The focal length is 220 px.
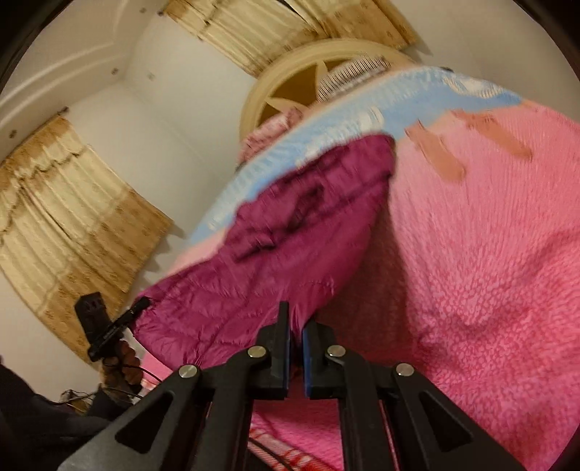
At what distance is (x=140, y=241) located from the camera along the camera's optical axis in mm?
1627

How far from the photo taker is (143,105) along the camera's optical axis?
1.820m

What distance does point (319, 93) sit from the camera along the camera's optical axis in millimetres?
1382

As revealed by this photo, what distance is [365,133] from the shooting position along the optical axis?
53.6 cm

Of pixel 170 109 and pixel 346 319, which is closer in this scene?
pixel 346 319

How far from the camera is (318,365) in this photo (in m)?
0.077

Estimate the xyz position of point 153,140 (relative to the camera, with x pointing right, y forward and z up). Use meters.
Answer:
(-1.571, 1.925, 1.219)

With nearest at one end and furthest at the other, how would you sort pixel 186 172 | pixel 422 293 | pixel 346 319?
pixel 422 293 → pixel 346 319 → pixel 186 172

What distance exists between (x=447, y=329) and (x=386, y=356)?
0.063m

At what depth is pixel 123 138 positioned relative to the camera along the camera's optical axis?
5.323ft

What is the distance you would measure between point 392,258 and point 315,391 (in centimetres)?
19.7

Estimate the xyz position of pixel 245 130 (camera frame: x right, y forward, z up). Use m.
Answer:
(-0.487, 2.023, 1.214)

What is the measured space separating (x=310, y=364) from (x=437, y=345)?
14.5 cm

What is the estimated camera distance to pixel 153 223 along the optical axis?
1.772 meters

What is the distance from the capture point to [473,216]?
0.183 metres

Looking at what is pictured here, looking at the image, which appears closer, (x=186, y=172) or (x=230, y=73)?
(x=230, y=73)

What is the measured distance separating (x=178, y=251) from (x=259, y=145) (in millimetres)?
1256
